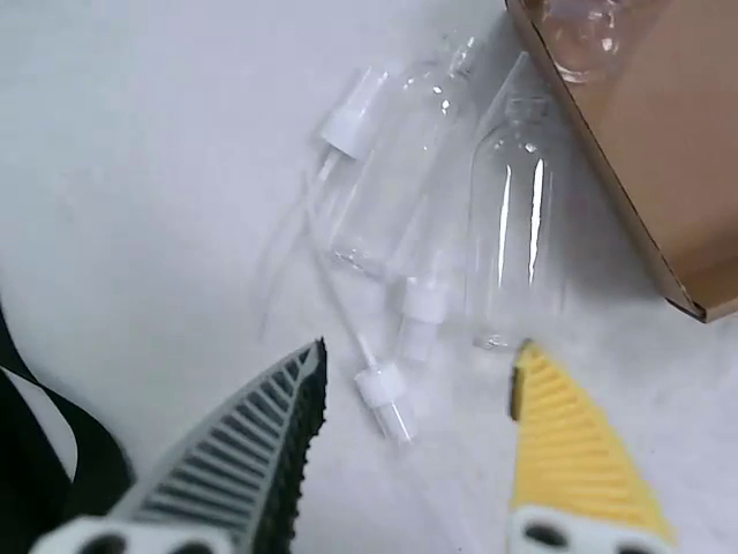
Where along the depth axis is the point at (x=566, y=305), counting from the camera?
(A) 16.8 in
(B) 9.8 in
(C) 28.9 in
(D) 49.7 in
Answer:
(B) 9.8 in
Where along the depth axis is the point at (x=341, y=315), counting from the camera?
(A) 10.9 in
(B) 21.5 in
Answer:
(A) 10.9 in
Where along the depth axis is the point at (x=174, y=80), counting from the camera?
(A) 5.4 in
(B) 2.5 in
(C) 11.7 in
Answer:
(C) 11.7 in
